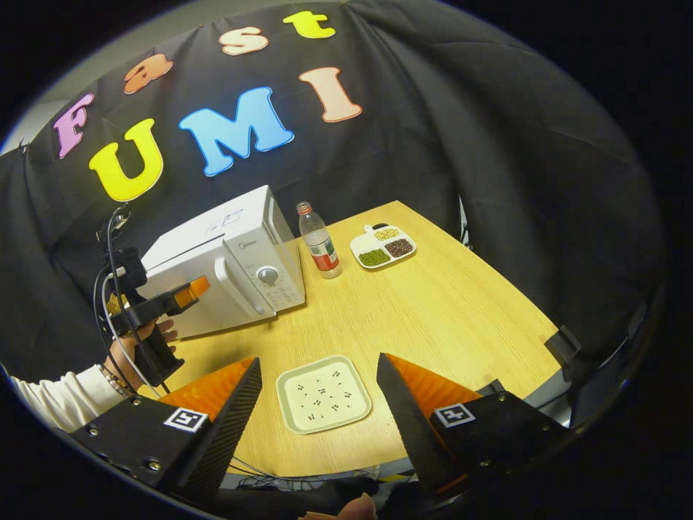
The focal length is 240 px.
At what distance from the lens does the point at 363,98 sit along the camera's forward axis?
2.080 ft

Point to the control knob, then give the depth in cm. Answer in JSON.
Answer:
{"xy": [267, 274], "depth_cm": 43.6}

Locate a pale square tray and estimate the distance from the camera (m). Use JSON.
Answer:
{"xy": [324, 394], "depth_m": 0.327}

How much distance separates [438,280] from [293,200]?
0.549 metres

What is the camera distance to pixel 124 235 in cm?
56.8

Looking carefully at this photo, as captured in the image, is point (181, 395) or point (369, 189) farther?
point (369, 189)

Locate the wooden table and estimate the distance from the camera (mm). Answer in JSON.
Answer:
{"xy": [452, 310], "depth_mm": 405}

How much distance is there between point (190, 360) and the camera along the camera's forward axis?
433mm

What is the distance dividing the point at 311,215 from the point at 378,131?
501 mm

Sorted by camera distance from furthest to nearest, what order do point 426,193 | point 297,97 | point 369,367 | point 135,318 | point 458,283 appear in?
point 426,193 → point 297,97 → point 458,283 → point 369,367 → point 135,318

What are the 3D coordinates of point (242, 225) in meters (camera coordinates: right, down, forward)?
(-0.193, -0.074, 0.395)

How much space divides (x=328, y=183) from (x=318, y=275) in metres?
0.376

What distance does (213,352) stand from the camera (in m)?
0.448

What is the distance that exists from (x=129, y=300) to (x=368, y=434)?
1.363 ft

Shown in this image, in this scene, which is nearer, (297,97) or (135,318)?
(135,318)

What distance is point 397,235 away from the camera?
63.5cm

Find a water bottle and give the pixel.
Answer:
[319, 242]

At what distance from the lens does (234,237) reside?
378mm

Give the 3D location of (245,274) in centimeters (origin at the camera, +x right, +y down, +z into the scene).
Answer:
(-20.0, 3.3, 42.4)

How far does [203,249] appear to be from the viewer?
0.367 meters

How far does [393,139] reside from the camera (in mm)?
726
